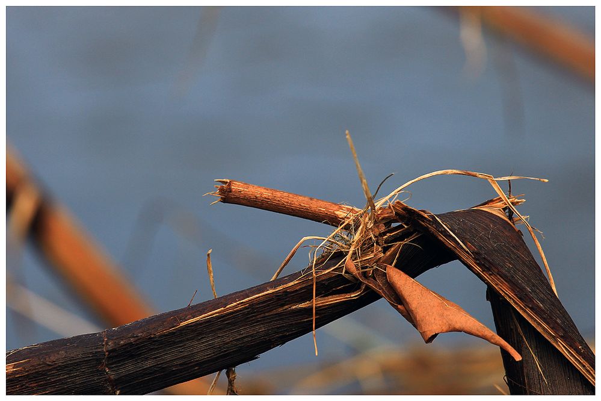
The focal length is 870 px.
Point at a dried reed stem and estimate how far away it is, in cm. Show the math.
Position in the image: (284, 203)
Endpoints: (207, 194), (391, 215)
Size in the image = sqrt((391 - 207)**2 + (215 - 194)**2) = 185 px
Real size ~ 8.6 cm
Depth = focal length * real size / size in the image = 870 * 8.6 / 185 = 40.4 cm
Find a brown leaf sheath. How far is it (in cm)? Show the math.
Position in the image: (439, 312)
Endpoints: (386, 273), (520, 360)
Size in the image = sqrt((520 - 386)**2 + (360 - 273)**2) = 160 px
Real size ~ 6.7 cm
Depth = focal length * real size / size in the image = 870 * 6.7 / 160 = 36.4 cm
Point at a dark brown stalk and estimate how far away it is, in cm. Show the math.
Position in the image: (193, 335)
Endpoints: (6, 389), (446, 260)
Size in the image = sqrt((446 - 6)**2 + (389 - 260)**2) = 459 px
Real size ~ 19.5 cm
Depth = focal length * real size / size in the image = 870 * 19.5 / 459 = 37.0 cm
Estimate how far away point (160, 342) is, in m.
0.367
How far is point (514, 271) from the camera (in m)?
0.372
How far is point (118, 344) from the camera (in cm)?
36.7
